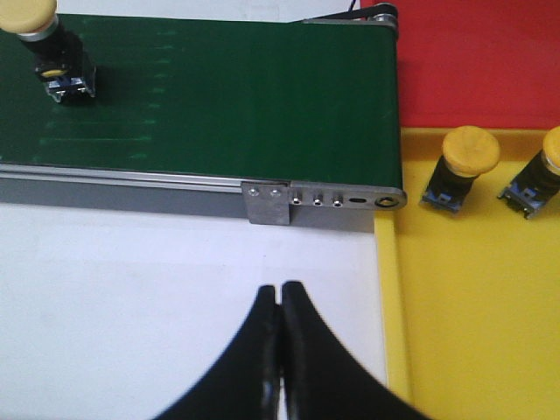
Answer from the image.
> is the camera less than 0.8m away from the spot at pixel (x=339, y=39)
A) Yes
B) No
A) Yes
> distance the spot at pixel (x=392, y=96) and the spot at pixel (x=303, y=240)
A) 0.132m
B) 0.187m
A) 0.132m
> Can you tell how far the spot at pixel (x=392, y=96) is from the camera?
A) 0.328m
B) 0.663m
A) 0.328m
